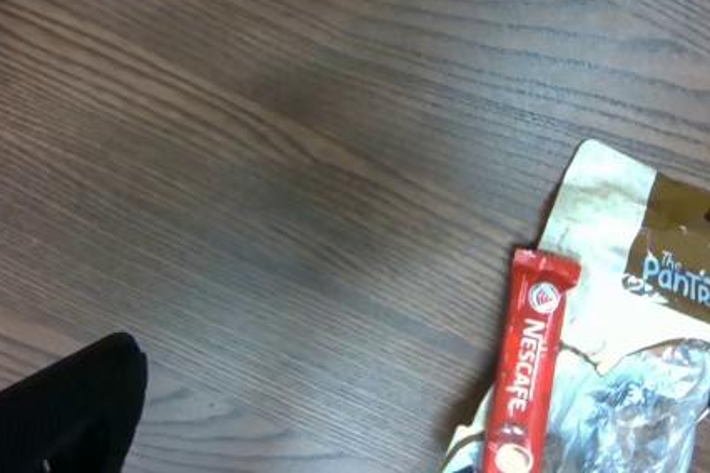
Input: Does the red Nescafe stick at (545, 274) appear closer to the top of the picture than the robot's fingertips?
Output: Yes.
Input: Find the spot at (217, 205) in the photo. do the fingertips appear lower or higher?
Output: Lower.
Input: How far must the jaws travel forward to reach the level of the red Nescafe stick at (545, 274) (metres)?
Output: ~0.154m.
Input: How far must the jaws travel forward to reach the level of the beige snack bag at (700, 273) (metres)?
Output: ~0.156m.
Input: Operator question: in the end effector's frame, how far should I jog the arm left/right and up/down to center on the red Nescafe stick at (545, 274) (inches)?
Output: Right by 2.4in, then down by 3.7in.
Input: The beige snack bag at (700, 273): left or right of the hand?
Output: Right.
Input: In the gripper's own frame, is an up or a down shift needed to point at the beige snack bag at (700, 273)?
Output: Down.
